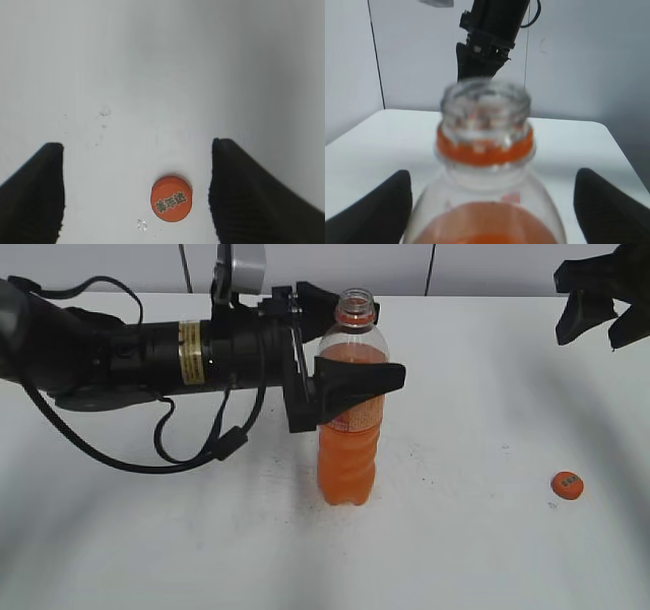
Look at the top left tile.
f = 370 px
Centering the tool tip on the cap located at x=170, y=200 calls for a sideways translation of 1.0 in right.
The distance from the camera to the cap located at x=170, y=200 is 10.0 in.
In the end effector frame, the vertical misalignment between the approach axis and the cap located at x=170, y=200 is 3.9 in down.
